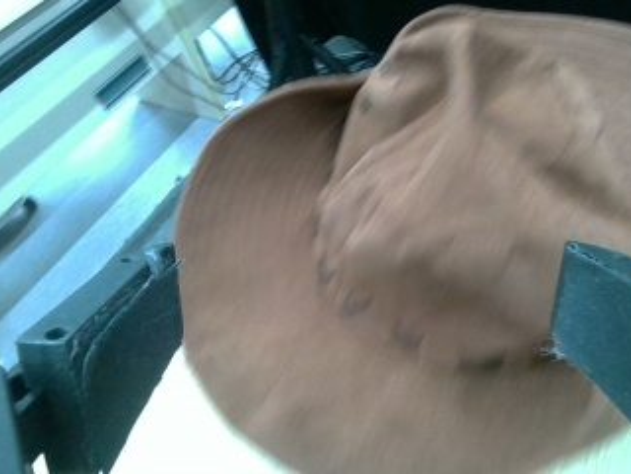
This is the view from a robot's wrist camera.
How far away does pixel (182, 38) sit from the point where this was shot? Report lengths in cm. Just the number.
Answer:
149.0
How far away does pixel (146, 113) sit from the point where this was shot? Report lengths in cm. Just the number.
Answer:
196.5
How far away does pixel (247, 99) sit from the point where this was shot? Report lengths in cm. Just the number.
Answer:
176.4
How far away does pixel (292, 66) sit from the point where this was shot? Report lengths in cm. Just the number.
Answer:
146.1
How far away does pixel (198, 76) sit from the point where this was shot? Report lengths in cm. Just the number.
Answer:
161.0
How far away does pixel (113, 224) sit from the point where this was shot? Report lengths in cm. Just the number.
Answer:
158.6
